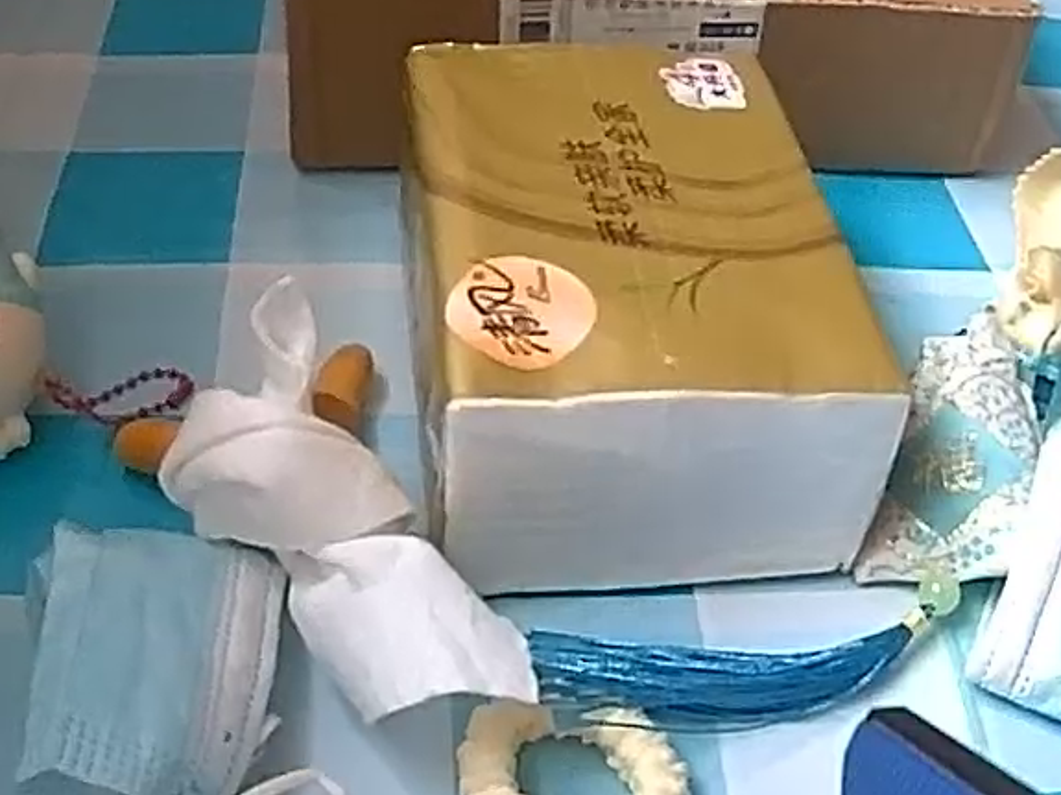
### From the camera's view, would pushing the cream scrunchie on its left side make it slide toward the crumpled white tissue?
no

### If a laser dot intended for the crumpled white tissue fell on the blue tassel sachet seen at <711, 677>, would the dot be off to the left or right of where it should be?
right

### Pushing the blue tassel sachet seen at <711, 677> rightward: does that bring it nearer the image centre?
no

